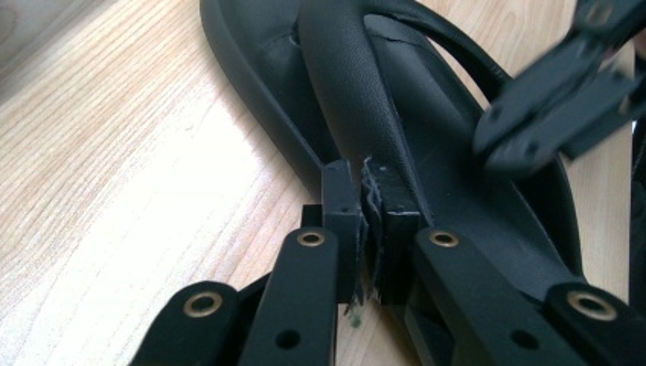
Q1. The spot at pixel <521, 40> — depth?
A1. 25.6 cm from the camera.

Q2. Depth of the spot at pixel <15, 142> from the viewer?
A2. I'd estimate 12.9 cm.

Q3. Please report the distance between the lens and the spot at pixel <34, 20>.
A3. Somewhere near 14.9 cm.

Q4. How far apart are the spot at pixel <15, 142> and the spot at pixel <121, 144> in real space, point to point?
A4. Around 3.6 cm, point to point.

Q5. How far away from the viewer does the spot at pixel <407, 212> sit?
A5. I'd say 7.5 cm.

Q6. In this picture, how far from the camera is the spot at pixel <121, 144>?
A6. I'd estimate 14.0 cm.

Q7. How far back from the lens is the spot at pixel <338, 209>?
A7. It's roughly 7.7 cm from the lens.

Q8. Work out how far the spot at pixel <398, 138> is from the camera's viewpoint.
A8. Somewhere near 9.4 cm.

